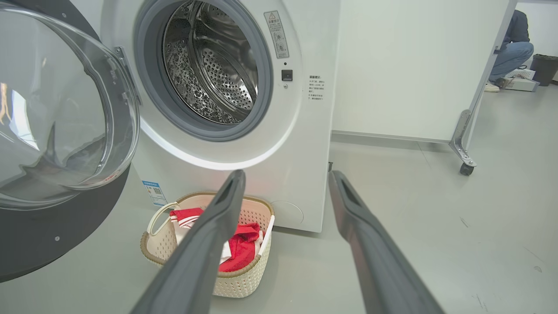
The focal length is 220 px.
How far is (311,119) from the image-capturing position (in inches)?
15.29

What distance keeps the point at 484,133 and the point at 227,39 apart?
1287 mm

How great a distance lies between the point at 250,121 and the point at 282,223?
0.280 m

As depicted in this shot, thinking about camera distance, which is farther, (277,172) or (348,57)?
(348,57)

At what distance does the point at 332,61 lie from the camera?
332 millimetres

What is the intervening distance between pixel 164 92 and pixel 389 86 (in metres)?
0.773

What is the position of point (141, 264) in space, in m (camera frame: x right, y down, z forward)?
(-0.318, 0.260, 0.504)

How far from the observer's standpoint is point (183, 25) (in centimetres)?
57.5

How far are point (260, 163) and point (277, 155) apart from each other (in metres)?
0.046

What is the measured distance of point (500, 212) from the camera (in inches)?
23.91

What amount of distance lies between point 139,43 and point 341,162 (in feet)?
2.419

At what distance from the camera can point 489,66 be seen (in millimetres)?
701

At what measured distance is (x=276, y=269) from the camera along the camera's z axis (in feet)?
1.606

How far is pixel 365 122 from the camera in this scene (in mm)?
917

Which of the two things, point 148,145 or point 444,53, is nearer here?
point 148,145

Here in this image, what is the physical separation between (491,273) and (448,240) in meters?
0.102

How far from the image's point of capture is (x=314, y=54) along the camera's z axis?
332mm

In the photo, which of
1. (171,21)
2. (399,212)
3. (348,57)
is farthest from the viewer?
(348,57)

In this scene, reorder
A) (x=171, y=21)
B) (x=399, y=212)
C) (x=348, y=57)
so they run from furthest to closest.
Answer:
(x=348, y=57), (x=399, y=212), (x=171, y=21)

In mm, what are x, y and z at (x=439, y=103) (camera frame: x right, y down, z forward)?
(622, -197, 806)

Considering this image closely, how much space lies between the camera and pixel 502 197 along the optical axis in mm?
659

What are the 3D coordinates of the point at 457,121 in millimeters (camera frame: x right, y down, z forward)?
(712, -131, 822)

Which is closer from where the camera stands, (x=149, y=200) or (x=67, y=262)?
(x=67, y=262)
